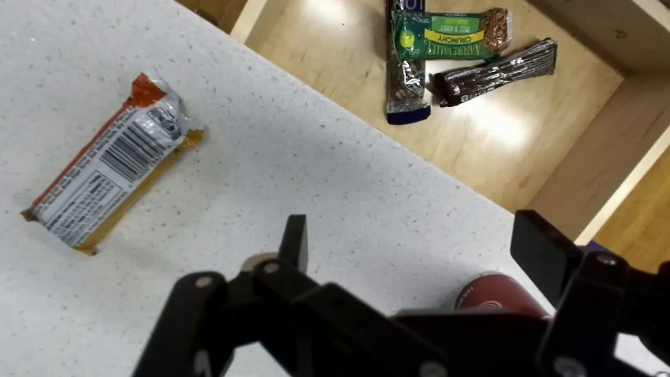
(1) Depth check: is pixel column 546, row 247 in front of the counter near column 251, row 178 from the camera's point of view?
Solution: yes
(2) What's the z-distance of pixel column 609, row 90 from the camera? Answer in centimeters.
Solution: 41.3 centimeters
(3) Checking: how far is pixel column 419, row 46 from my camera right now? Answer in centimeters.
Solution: 35.2 centimeters
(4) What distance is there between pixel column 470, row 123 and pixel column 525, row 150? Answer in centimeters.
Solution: 7.1 centimeters
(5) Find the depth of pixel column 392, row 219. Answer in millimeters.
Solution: 274 millimeters
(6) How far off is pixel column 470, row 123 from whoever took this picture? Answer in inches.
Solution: 16.3 inches
